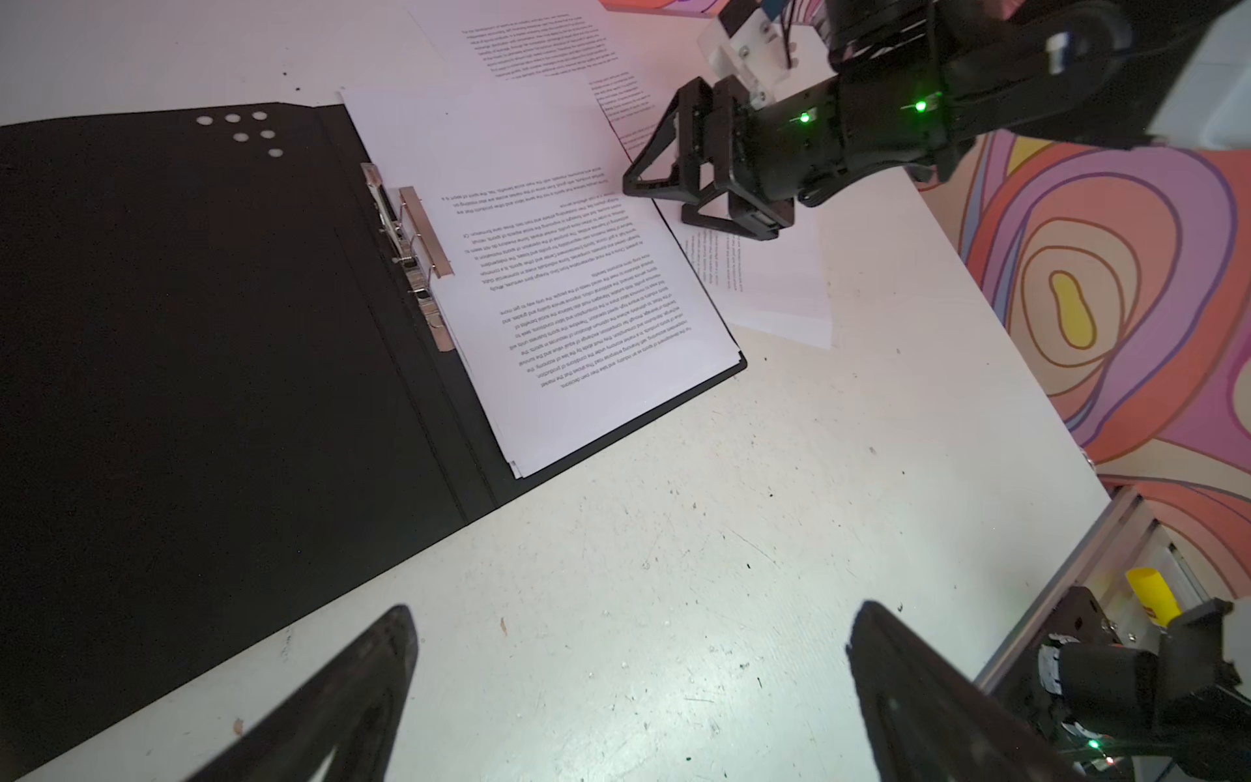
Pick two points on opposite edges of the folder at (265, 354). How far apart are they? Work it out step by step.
True size ≈ 30.9 cm
Edge pixels: (131, 114), (385, 569)
Size in pixels = √((385 − 131)² + (569 − 114)²) = 521 px
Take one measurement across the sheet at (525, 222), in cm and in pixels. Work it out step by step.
True size ≈ 31.2 cm
Edge pixels: (451, 83), (630, 419)
Size in pixels = √((630 − 451)² + (419 − 83)²) = 381 px
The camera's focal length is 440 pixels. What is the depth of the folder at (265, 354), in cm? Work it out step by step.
Depth = focal length × true size / size in pixels = 440 × 30.9 / 521 = 26.1 cm
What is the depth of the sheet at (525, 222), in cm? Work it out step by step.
Depth = focal length × true size / size in pixels = 440 × 31.2 / 381 = 36.0 cm
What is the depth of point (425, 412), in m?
0.276
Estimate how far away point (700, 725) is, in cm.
27.4
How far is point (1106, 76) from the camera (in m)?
0.179
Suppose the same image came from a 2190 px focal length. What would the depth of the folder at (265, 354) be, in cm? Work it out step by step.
Depth = focal length × true size / size in pixels = 2190 × 30.9 / 521 = 129.9 cm
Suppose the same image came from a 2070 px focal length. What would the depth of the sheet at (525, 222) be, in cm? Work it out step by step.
Depth = focal length × true size / size in pixels = 2070 × 31.2 / 381 = 169.5 cm
